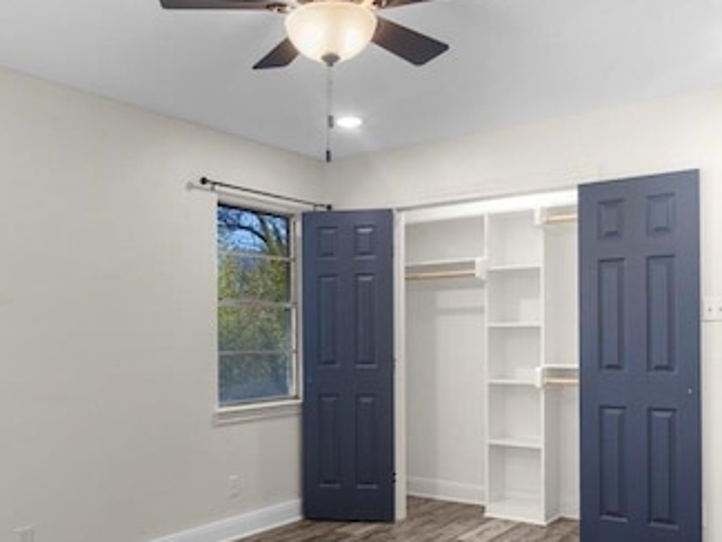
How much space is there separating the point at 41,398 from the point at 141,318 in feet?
2.51

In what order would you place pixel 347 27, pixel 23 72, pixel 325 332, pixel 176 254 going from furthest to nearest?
pixel 325 332, pixel 176 254, pixel 23 72, pixel 347 27

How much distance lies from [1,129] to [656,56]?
317cm

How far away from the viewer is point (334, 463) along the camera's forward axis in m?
5.14

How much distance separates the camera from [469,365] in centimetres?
572

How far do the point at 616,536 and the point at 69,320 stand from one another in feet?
10.8

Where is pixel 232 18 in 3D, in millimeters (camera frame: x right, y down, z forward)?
(-543, -1039, 3152)

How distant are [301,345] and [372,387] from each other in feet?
1.98

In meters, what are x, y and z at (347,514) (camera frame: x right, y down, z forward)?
(-0.10, 1.73, 5.08)

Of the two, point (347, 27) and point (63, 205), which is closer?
point (347, 27)

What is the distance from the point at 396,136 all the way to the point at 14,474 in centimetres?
316

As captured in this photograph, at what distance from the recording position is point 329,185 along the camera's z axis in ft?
18.7

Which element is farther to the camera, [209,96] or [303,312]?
[303,312]

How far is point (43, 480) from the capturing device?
3.59 m

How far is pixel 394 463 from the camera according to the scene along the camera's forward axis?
5.14 metres

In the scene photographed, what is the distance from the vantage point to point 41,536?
3.55m

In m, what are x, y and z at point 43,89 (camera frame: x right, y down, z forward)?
(-1.63, -0.92, 3.78)

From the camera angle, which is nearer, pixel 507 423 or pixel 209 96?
pixel 209 96

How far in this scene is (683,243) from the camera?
4.17m

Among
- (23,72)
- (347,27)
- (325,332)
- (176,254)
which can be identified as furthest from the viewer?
(325,332)

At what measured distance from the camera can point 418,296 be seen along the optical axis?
235 inches

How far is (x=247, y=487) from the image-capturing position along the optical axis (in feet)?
15.6

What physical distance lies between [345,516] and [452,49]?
318 cm
